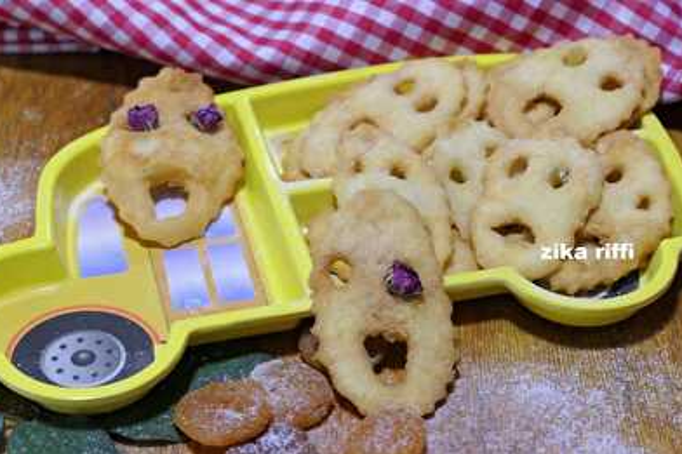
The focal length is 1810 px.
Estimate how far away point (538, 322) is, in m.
0.676
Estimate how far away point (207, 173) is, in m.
0.690
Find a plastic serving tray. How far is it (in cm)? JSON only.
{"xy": [209, 284], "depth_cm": 67.6}
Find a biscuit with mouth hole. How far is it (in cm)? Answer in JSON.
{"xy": [378, 303], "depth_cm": 63.5}
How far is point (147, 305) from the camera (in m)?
0.668
